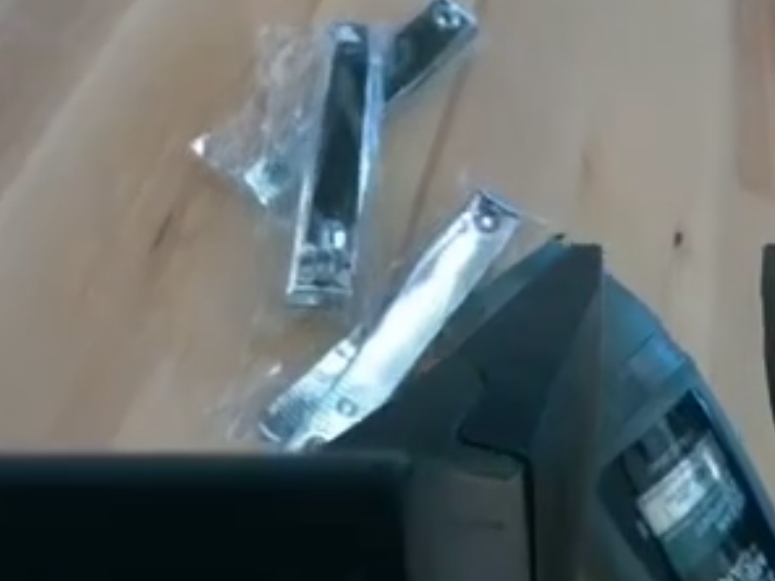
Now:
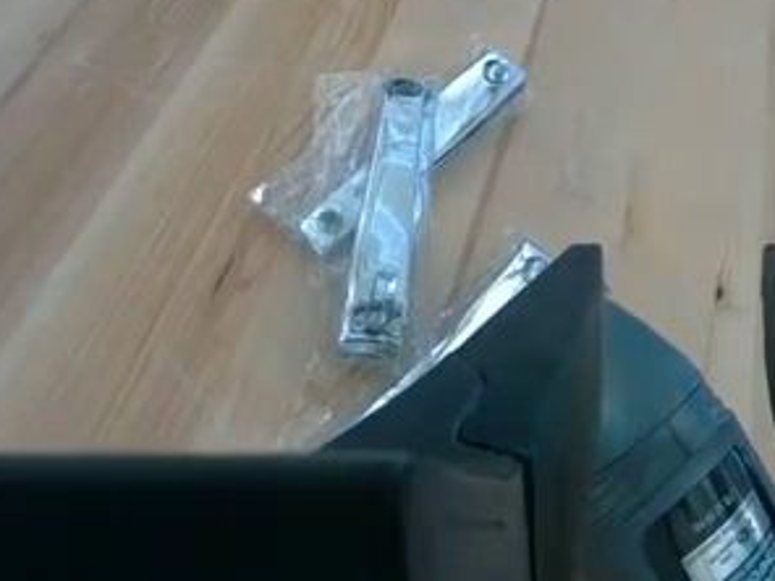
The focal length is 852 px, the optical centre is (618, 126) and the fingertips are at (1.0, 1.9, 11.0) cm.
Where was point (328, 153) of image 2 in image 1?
[272, 103]
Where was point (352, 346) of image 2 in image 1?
[300, 298]
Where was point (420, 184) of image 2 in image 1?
[369, 133]
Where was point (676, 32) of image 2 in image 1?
out of view
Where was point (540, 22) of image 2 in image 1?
out of view
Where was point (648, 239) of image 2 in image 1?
[604, 185]
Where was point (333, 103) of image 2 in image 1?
[277, 53]
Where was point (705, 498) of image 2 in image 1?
[661, 440]
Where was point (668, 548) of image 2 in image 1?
[624, 488]
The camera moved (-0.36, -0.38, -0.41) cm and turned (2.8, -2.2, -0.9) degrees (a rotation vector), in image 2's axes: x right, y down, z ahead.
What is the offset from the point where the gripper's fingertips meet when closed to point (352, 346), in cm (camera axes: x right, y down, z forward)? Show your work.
Same point in image 1: (300, 298)
Lens distortion: small
Corrected for the turn = (300, 298) rotated by (-2.8, 2.2, 0.9) degrees = (331, 334)
Parallax in x = 331 - 352 = -21 px
Pixels from centre = 331 - 618 = -287 px
Depth = (focal length * move right - pixels from centre * move ahead) / parallax = (852 * (-0.36) - (-287) * (-0.41)) / (-21) = (-306.72 - 117.67) / (-21) = -424.39 / (-21) = 20.2 cm
Right of the camera = (x - centre x) * depth / focal length = (352 - 618) * 20.2 / 852 = -6.3 cm
Down from the camera = (y - centre y) * depth / focal length = (346 - 126) * 20.2 / 852 = 5.2 cm
From the fingertips = (right, down, depth) - fingertips = (-6.3, 5.2, 20.2) - (1.0, 1.9, 11.0) = (-7.3, 3.3, 9.2) cm
Would closing now pinch that exact spot? no
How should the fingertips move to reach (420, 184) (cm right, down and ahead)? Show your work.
Same point in image 1: (369, 133)
Lens distortion: small
Corrected for the turn = (369, 133) rotated by (-2.8, 2.2, 0.9) degrees = (403, 171)
Parallax in x = 403 - 420 = -17 px
Pixels from centre = 403 - 618 = -215 px
Depth = (focal length * move right - pixels from centre * move ahead) / parallax = (852 * (-0.36) - (-215) * (-0.41)) / (-17) = (-306.72 - 88.15) / (-17) = -394.87 / (-17) = 23.2 cm
Right of the camera = (x - centre x) * depth / focal length = (420 - 618) * 23.2 / 852 = -5.4 cm
Down from the camera = (y - centre y) * depth / focal length = (184 - 126) * 23.2 / 852 = 1.6 cm
From the fingertips = (right, down, depth) - fingertips = (-5.4, 1.6, 23.2) - (1.0, 1.9, 11.0) = (-6.4, -0.3, 12.2) cm
Would closing now pinch that exact spot? no
